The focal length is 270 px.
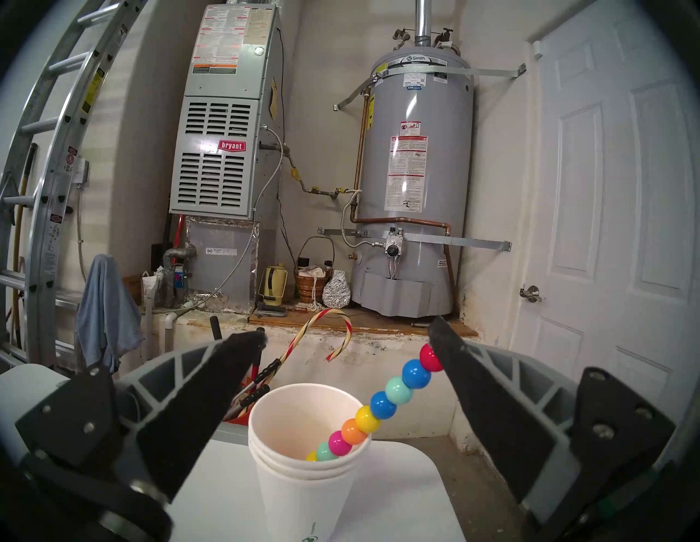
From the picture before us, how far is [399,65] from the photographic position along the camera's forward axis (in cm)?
128.3

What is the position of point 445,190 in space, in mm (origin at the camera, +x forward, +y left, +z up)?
(1315, -506, 382)

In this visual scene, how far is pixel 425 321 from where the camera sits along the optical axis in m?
1.38

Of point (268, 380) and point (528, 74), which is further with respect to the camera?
point (528, 74)

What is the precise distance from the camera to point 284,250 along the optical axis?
1.85 meters

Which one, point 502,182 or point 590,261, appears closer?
point 590,261

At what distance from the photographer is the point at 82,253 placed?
1017 mm

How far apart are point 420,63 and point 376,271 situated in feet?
3.60

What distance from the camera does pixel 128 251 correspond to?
3.880 ft

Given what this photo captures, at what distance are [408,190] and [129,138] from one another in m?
1.35

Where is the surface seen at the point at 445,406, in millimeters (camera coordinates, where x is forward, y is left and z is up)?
(1324, -524, -741)

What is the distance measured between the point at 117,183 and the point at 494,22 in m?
2.16

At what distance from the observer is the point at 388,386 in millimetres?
162

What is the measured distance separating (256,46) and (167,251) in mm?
1008

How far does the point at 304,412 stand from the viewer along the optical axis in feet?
0.70

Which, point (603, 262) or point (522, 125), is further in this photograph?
point (522, 125)

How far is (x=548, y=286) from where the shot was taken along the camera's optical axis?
957mm
